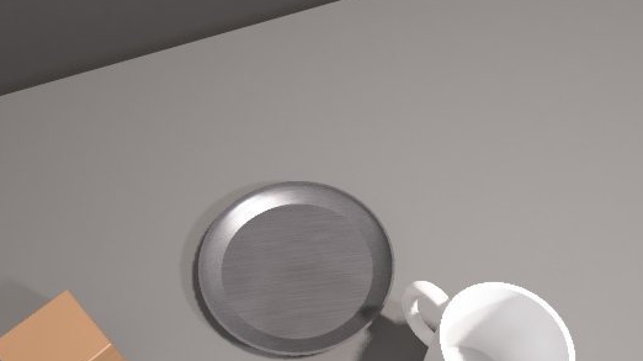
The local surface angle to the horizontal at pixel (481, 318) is 88°.
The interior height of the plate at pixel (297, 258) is 0.01 metres.
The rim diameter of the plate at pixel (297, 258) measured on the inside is 0.15 metres.
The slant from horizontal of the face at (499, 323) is 88°.
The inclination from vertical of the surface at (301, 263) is 90°.
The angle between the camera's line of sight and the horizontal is 53°.
